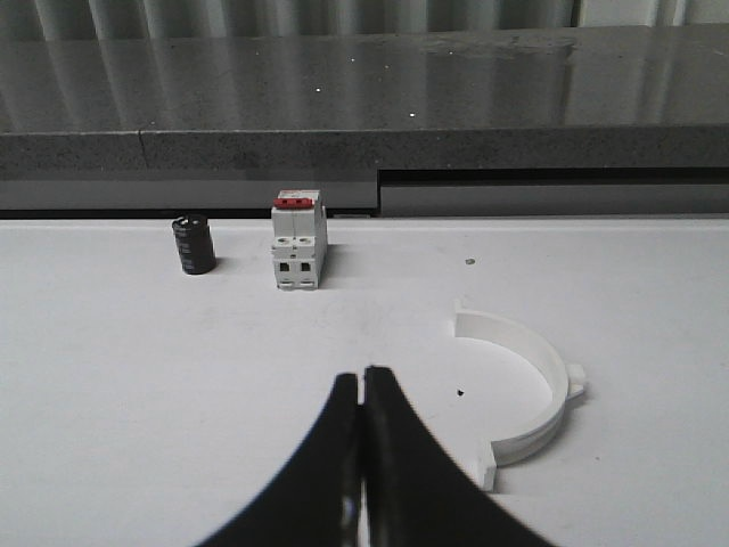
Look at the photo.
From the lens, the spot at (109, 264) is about 52.1 cm away.
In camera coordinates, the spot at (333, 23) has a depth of 101.4 cm.
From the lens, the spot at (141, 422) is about 34.8 cm away.
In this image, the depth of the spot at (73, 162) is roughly 56.1 cm.
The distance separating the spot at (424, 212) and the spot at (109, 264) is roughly 30.9 cm.
